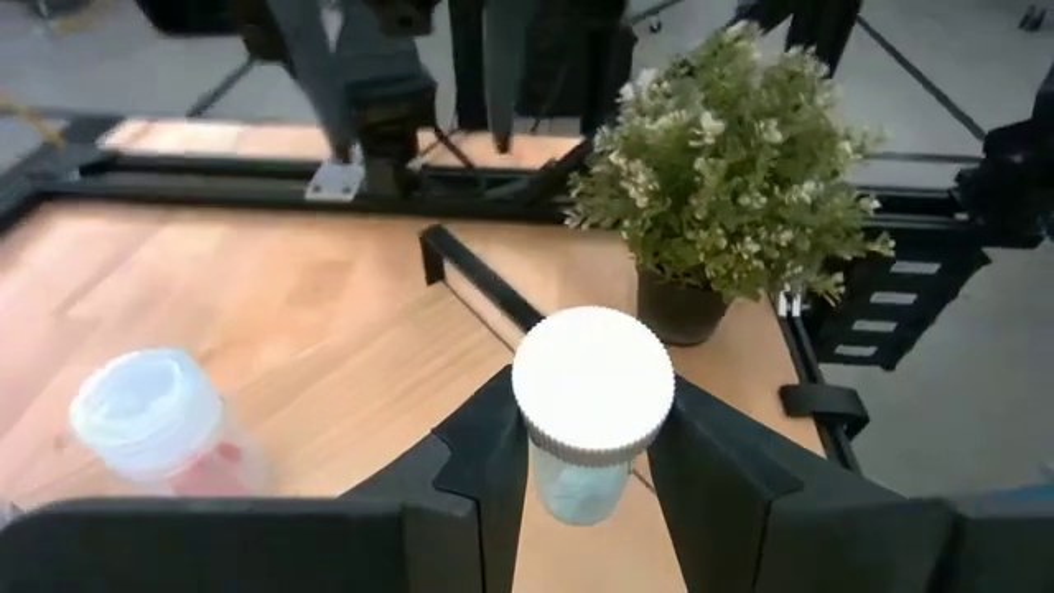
- From this photo, how wide is the white cap near 590,363? No need to be exact.
- roughly 28 mm
- Hey, which is nearer the camera, the white cap near 590,363 or the potted plant near 727,154?
- the white cap
